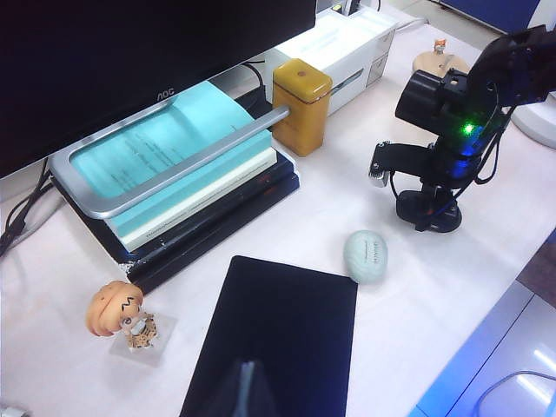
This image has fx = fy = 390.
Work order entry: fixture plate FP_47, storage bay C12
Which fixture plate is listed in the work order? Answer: FP_47
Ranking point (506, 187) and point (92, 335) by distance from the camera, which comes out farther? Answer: Farther: point (506, 187)
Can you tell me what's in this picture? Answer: It shows a white desktop holding an AOC monitor, books or boxes stacked under it, a yellow tin, a pale oval mouse, a black rectangular mat or pad, a small figurine with an orange top, and a black mechanical device with a green light.
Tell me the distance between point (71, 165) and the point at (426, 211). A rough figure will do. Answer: Close to 48 centimeters.
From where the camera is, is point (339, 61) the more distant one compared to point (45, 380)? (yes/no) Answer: Yes
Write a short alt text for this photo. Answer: A white desk with a monitor, a yellow tin, a pale mouse and a black robotic device.
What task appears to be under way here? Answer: No clear task can be made out, as nothing is being visibly gripped or moved on the desk.
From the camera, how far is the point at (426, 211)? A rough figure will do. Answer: Maybe 55 centimeters.
